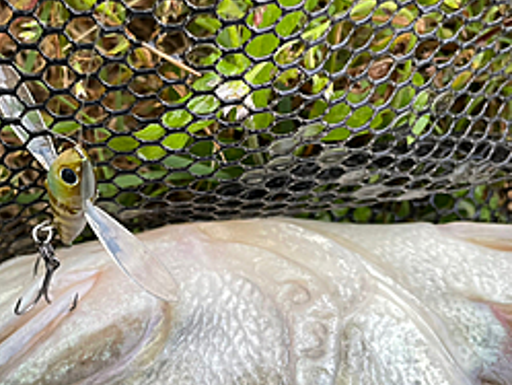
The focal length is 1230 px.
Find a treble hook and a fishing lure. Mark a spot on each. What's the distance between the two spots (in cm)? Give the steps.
Treble hook: at (48, 266), depth ≈ 26.5 cm
Fishing lure: at (72, 200), depth ≈ 25.0 cm
Difference in the image plane ≈ 1.6 cm
Depth difference = 26.5 − 25.0 = 1.5 cm
Straight-line distance = √(difference in the image plane² + depth difference²) = √(1.6² + 1.5²) = 2.2 cm
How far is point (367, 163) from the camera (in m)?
0.318
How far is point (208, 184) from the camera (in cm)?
31.8
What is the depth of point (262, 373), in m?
0.272
